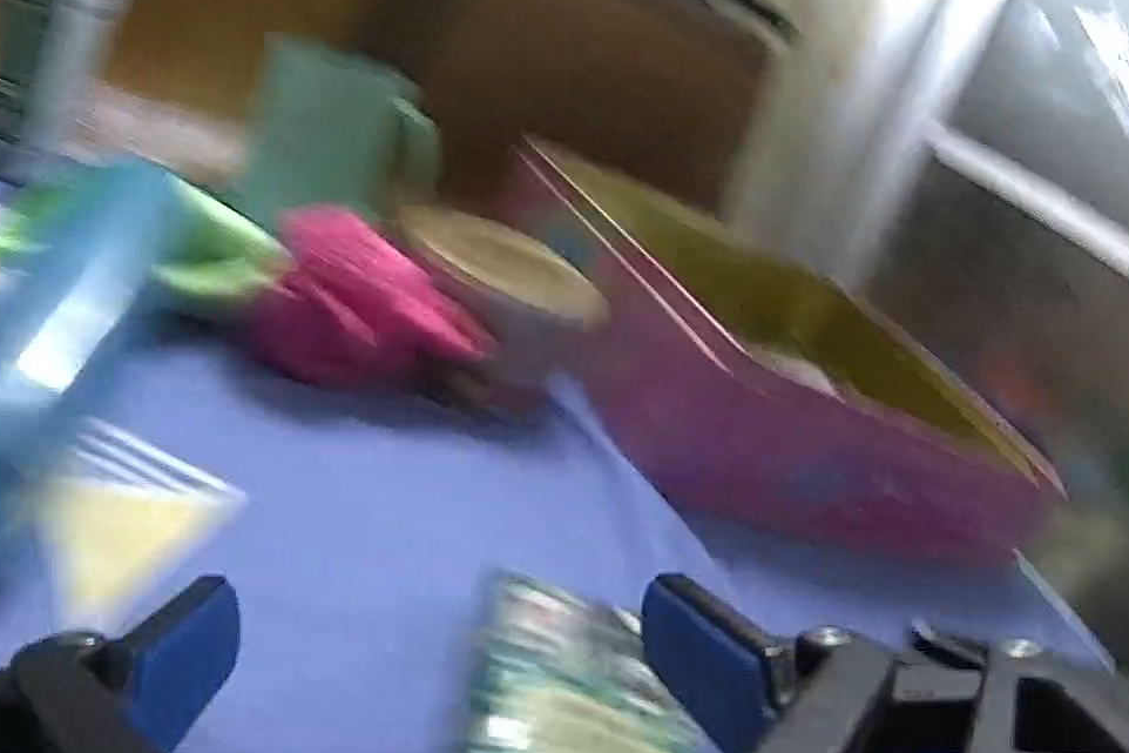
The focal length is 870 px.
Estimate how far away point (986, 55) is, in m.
0.655
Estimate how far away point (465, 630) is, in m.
0.227
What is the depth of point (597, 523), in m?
0.303
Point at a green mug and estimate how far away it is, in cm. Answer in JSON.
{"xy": [338, 129], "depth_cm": 44.0}
